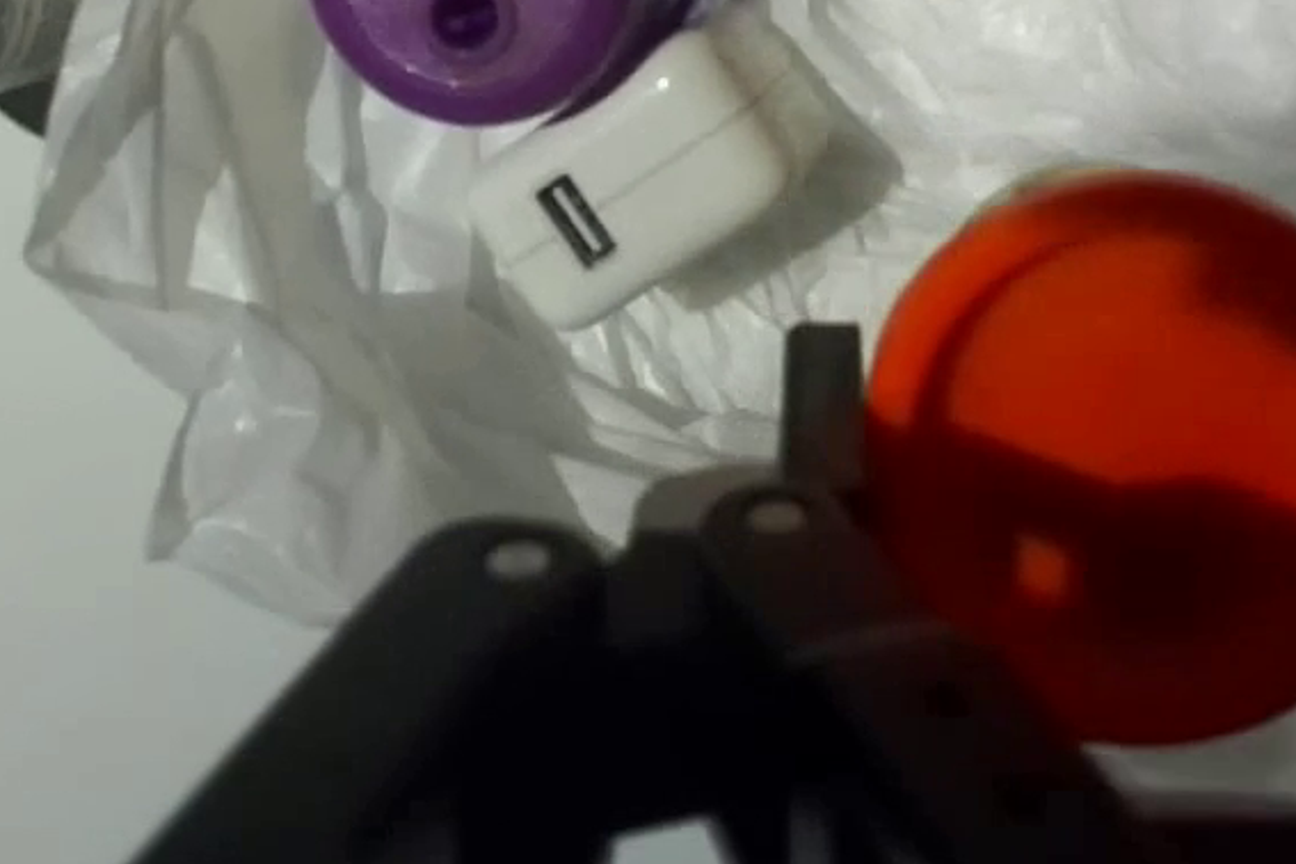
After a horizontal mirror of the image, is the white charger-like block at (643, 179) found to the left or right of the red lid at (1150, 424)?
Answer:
Right.
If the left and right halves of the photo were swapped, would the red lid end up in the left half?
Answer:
Yes.
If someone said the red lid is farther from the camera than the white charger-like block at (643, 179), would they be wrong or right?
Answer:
Wrong.
